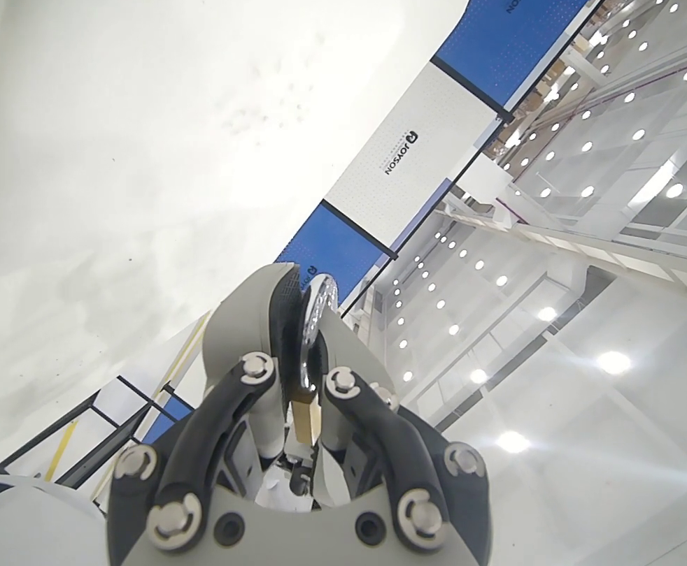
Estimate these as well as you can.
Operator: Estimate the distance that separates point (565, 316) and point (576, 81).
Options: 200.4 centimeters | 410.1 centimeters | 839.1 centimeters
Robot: 839.1 centimeters
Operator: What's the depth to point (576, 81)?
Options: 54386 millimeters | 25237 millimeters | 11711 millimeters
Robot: 11711 millimeters
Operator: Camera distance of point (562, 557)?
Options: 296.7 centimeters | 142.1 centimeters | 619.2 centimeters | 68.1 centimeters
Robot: 619.2 centimeters
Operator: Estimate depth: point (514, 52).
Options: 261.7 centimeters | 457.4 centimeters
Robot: 261.7 centimeters
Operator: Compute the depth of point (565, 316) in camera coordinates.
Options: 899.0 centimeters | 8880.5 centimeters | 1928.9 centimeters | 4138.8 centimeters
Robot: 899.0 centimeters
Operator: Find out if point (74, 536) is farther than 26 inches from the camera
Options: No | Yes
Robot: No
